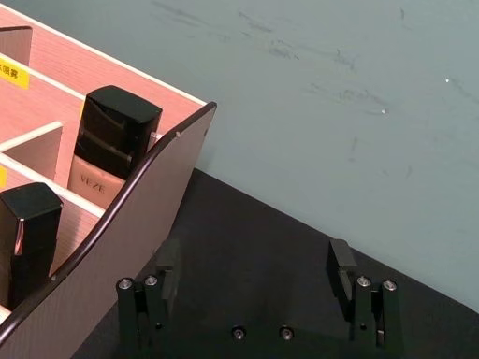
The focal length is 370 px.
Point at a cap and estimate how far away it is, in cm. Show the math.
Location: (120, 121)
Edge pixels: (97, 165), (130, 92)
Size in the image = sqrt((130 - 97)**2 + (165 - 92)**2) = 80 px
Actual size ~ 4.7 cm
Depth = focal length * actual size / size in the image = 370 * 4.7 / 80 = 21.7 cm
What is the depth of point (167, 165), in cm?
22.8
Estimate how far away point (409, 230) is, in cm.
40.6
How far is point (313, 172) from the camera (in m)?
0.42
